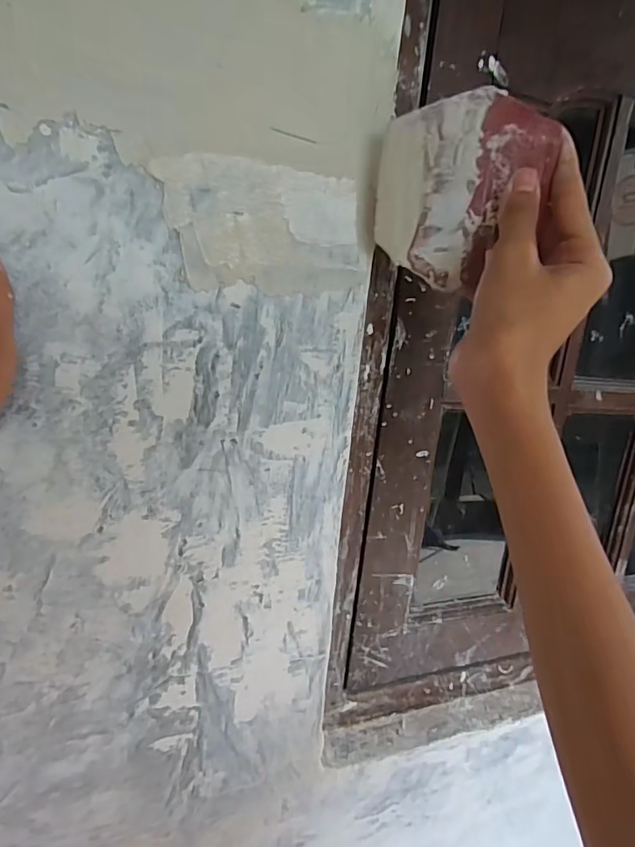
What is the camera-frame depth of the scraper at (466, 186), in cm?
27.7
